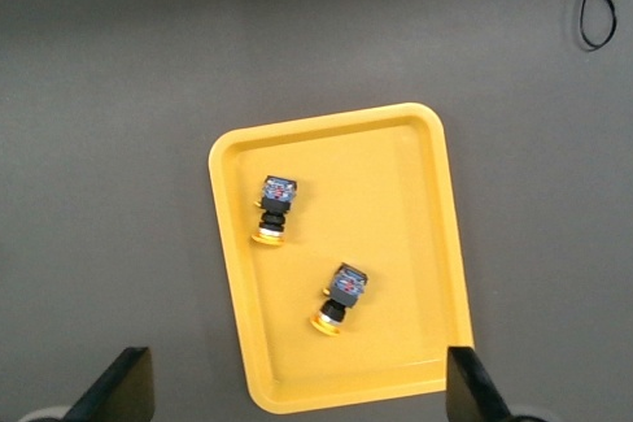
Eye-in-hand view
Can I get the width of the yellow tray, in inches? I'd put it at 10.4 in.
